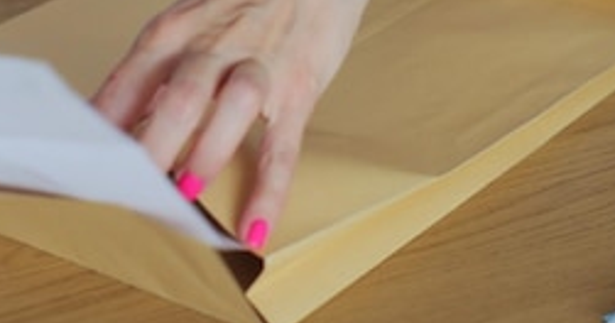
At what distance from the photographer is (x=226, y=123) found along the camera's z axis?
897 millimetres

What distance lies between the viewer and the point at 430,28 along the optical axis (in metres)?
1.13

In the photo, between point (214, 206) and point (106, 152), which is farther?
point (214, 206)

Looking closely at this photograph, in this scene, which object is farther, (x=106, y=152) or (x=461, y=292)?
(x=461, y=292)

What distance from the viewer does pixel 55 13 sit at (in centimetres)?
115

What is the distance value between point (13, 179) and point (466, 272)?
23cm

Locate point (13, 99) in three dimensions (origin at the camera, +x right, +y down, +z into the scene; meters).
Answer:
(-0.12, -0.02, 0.73)

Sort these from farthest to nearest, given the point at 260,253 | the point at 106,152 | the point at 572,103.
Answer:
the point at 572,103 > the point at 260,253 > the point at 106,152

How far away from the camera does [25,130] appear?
0.76 metres

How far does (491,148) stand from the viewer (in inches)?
39.2

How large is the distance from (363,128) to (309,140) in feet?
0.12

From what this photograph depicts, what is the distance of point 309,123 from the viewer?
1.01m

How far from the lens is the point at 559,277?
2.99 feet

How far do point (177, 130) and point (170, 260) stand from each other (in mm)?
63

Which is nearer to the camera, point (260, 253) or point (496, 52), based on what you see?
point (260, 253)

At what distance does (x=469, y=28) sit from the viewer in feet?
3.72

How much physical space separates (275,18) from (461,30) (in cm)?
20

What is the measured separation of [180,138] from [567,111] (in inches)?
10.4

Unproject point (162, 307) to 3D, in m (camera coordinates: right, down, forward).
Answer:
(-0.07, 0.07, 0.90)

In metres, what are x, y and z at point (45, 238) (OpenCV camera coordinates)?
(-0.13, 0.04, 0.95)

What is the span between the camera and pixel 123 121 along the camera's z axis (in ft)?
3.00

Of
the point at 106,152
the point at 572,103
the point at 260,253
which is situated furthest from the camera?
the point at 572,103

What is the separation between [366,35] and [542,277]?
257 millimetres
